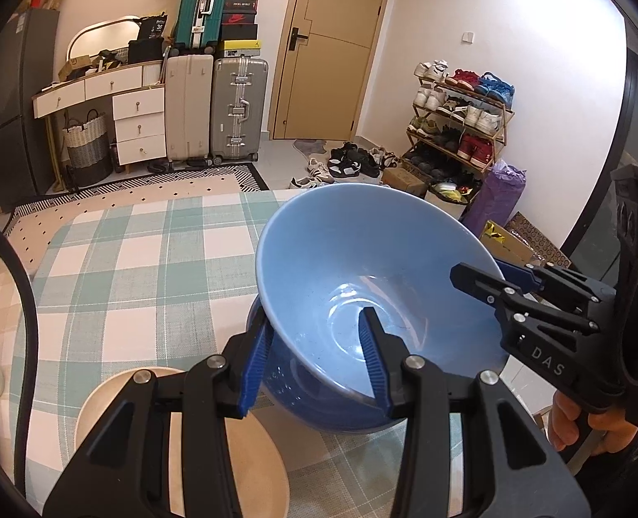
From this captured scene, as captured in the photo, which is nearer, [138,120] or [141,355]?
[141,355]

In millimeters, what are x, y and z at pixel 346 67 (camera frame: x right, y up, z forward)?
(301, 2046, 2159)

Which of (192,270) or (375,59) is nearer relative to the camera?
(192,270)

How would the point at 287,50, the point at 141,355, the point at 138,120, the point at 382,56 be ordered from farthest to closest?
1. the point at 382,56
2. the point at 287,50
3. the point at 138,120
4. the point at 141,355

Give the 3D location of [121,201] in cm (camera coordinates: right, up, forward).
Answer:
(-129.8, 36.0, 127.1)

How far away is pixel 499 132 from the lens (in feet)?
4.280

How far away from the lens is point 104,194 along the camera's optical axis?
50.82 inches

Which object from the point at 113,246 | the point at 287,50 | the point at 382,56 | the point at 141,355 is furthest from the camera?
the point at 382,56

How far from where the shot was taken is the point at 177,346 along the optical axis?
31.7cm

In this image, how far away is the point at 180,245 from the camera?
0.449 m

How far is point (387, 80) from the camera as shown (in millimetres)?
2227

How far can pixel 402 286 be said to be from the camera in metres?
0.233

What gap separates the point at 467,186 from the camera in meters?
1.643

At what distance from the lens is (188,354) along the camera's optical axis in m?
0.313

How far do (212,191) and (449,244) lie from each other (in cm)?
160.4

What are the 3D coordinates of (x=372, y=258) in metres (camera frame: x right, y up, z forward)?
(0.050, 0.000, 0.237)

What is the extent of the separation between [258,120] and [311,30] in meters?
1.177

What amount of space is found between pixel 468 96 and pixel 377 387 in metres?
2.113

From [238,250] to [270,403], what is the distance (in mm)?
294

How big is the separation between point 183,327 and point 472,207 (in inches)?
72.28

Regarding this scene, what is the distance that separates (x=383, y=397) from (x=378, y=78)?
3156mm

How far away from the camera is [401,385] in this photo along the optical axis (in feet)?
0.250

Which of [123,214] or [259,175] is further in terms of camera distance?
[259,175]
